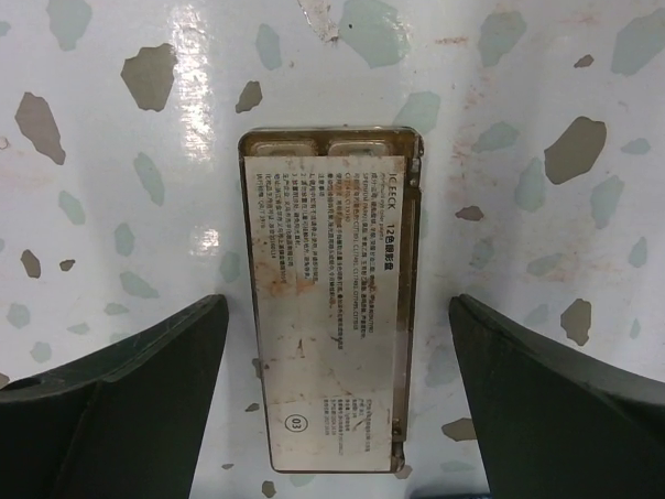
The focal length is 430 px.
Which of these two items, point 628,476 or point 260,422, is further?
point 260,422

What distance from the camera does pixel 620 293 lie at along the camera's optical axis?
14.8 centimetres

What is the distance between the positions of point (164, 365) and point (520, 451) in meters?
0.082

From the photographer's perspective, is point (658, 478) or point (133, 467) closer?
point (658, 478)

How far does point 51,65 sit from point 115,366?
0.093 m

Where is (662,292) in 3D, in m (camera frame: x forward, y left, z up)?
(0.147, -0.115, -0.015)

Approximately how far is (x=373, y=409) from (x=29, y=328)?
129 mm

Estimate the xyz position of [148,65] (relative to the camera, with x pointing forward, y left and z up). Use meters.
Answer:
(0.124, 0.053, 0.052)

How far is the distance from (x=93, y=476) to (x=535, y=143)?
0.136m

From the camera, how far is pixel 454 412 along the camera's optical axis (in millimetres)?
169

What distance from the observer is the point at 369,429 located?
0.518 ft

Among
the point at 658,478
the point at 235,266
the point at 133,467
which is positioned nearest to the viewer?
the point at 658,478

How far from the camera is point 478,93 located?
12.5 centimetres

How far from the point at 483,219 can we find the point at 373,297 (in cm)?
4.4

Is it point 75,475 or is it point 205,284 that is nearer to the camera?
point 75,475

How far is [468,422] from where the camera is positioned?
0.171m

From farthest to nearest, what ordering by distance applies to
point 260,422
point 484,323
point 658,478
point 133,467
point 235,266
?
point 260,422 → point 235,266 → point 484,323 → point 133,467 → point 658,478

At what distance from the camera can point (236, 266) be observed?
14.7 cm

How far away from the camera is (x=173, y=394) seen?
0.345 ft

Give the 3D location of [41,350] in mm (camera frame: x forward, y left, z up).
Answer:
(162, 109, -38)

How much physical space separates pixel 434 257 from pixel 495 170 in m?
0.034

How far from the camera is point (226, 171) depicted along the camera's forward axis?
135mm

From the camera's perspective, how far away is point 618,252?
14.2 cm
